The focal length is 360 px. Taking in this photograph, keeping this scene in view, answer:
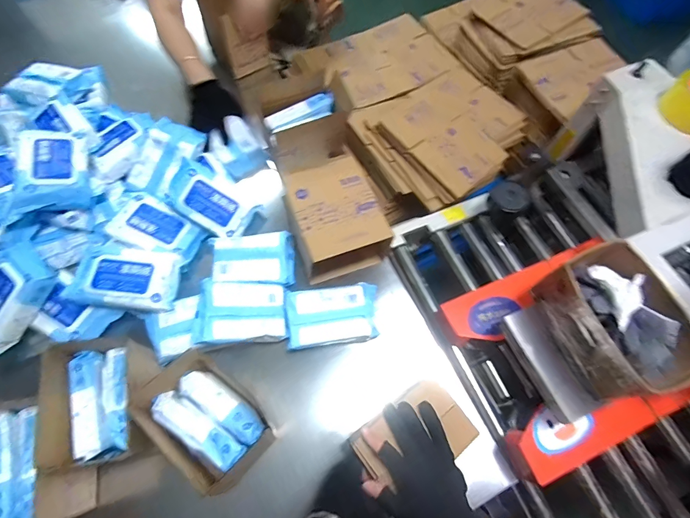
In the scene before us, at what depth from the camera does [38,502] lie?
1.474ft

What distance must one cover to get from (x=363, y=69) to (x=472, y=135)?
378 mm

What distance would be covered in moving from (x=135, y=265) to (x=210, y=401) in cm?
28.7

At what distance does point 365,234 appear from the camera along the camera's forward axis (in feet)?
2.12

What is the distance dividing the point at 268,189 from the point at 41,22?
1250mm

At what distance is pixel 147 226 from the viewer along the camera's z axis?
708 mm

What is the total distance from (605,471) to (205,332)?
0.72 m

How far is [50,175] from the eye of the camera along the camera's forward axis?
25.51 inches

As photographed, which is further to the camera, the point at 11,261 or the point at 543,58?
the point at 543,58

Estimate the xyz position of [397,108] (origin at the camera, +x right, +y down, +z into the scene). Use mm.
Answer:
(136, -392, 948)

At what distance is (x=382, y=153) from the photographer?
2.829 feet

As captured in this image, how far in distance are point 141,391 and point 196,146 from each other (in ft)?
1.58

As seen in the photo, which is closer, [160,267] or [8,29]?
[160,267]

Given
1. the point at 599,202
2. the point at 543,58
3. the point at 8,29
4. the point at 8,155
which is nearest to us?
the point at 8,155

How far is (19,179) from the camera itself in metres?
0.64

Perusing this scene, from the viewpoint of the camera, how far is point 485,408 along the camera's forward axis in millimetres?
653

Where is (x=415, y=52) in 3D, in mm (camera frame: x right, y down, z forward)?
(219, -644, 1136)

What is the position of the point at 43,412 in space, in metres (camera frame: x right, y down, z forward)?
(-0.397, 0.201, 0.480)

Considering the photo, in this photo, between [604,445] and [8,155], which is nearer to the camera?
[604,445]

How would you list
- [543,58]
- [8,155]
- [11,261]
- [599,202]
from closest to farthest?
[11,261] < [8,155] < [599,202] < [543,58]

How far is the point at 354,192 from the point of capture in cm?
68.1

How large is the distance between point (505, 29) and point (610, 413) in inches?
42.11

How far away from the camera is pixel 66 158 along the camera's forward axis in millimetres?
677
